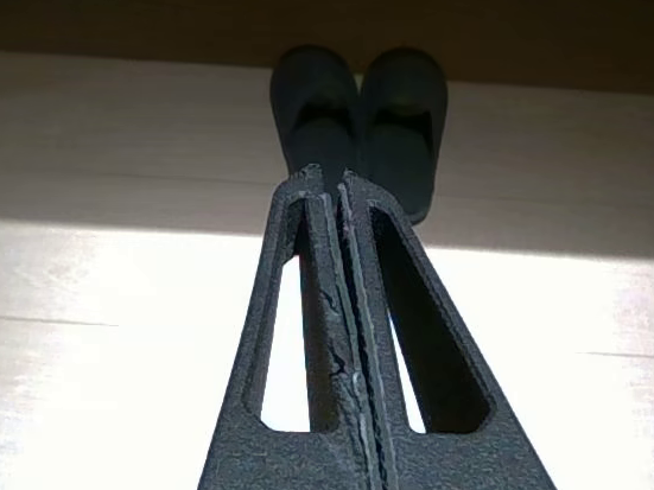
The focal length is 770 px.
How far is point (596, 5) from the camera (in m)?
1.11
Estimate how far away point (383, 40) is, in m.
1.05
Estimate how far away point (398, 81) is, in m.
0.95
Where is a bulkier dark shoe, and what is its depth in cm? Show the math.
Pixel: (405, 97)
Edge pixels: (357, 128), (441, 140)
Size in the image = sqrt((441 - 357)^2 + (140 - 128)^2) = 85 px
Actual size ≈ 10.2 cm
Depth = focal length * actual size / size in the image = 770 * 10.2 / 85 = 92.4 cm
